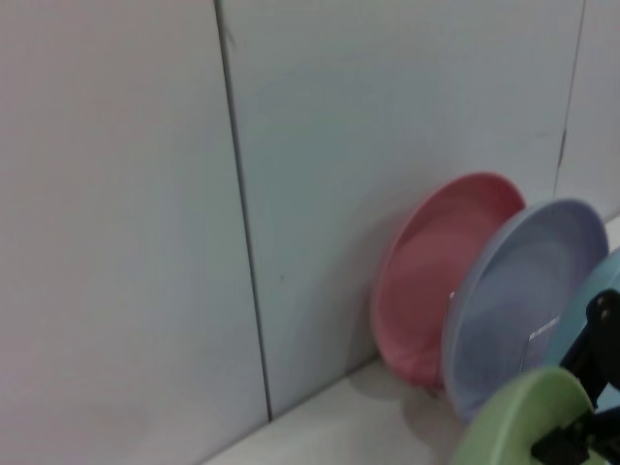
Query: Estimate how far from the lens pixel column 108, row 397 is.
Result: 43.5 centimetres
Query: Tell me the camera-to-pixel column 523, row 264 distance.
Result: 50.1 centimetres
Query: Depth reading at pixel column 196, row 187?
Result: 42.2 centimetres
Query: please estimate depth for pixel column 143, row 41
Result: 36.4 centimetres
